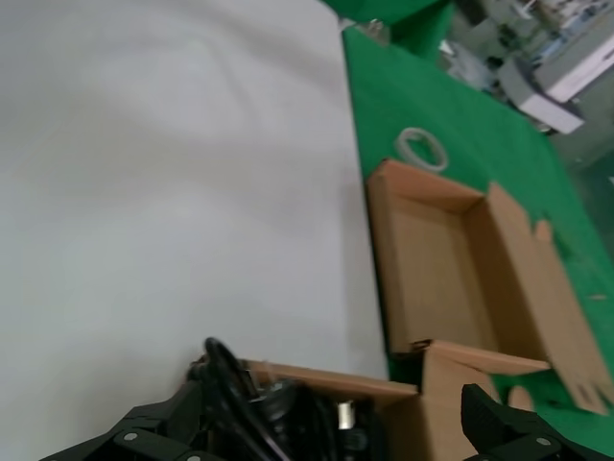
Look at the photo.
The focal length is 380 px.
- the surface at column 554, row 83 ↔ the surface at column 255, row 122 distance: 2986 mm
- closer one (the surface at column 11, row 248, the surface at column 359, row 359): the surface at column 11, row 248
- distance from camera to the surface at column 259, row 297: 345 mm
